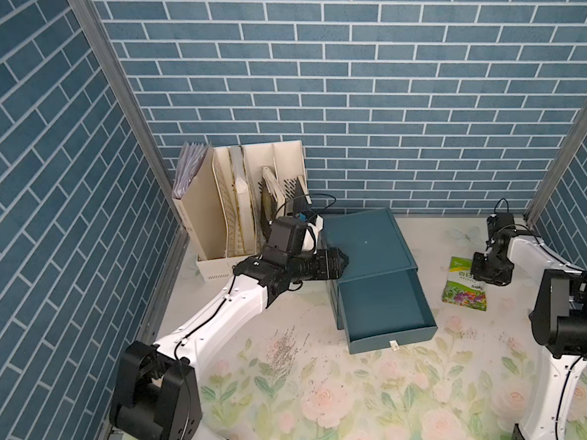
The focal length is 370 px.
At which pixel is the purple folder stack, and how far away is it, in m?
(192, 155), 0.958 m
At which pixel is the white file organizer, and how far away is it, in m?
(222, 206), 1.041 m
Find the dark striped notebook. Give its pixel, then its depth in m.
(292, 187), 1.175 m
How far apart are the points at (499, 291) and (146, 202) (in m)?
1.043
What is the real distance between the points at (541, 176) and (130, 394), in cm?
120.2
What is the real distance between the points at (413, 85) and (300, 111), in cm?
30.3
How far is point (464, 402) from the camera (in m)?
0.862
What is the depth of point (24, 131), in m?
0.642
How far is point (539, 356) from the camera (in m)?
0.617
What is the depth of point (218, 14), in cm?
80.3
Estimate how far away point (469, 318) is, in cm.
99.6
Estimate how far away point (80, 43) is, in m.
0.791
